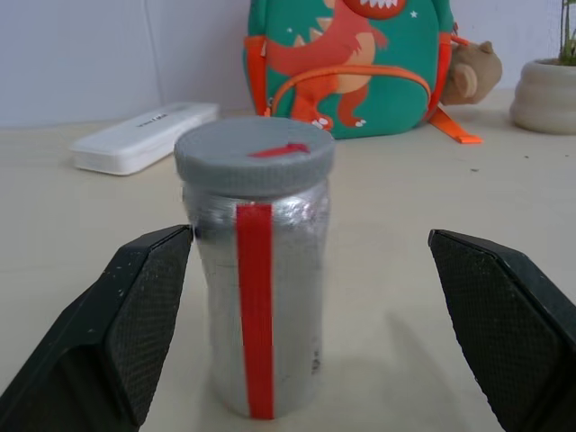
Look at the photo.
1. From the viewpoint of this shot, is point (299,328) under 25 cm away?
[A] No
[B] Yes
B
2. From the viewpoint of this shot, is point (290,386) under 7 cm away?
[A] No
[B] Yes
A
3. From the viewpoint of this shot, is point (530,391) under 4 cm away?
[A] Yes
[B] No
B
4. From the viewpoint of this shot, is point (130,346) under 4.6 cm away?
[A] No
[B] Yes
A
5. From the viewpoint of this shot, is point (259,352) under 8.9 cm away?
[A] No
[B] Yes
A
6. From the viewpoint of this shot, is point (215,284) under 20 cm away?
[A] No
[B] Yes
B
